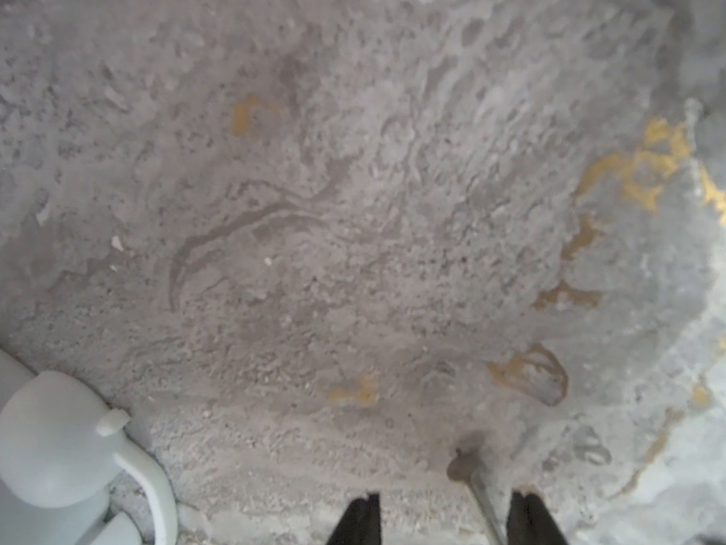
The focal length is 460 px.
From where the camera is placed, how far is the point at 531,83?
0.220 feet

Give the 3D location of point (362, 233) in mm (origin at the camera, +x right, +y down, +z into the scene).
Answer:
(1, -7, 93)

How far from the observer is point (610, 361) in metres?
0.082

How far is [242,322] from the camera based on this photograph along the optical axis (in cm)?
11.7

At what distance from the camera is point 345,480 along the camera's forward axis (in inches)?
5.09

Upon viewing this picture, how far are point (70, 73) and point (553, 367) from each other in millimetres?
113

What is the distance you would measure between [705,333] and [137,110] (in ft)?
0.381

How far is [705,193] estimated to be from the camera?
0.063 metres

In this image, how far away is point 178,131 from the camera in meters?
0.100

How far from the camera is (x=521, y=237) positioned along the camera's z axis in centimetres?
7.9

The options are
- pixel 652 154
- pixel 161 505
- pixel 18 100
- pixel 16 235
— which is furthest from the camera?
pixel 161 505

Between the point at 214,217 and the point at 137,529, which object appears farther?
the point at 137,529

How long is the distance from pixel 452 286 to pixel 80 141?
8.6 centimetres

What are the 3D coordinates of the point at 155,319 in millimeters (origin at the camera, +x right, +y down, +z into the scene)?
(-51, 11, 129)

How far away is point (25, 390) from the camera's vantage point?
0.153m

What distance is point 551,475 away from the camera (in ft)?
0.329

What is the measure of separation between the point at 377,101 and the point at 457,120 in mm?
14

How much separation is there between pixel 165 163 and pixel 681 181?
0.324ft

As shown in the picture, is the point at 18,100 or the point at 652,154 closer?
the point at 652,154

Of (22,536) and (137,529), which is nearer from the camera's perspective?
(22,536)

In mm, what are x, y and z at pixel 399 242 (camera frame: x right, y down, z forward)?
(8, -6, 90)

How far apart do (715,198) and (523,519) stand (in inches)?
2.40

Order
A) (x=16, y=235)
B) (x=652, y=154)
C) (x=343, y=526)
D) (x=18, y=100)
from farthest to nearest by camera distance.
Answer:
(x=16, y=235) → (x=18, y=100) → (x=343, y=526) → (x=652, y=154)
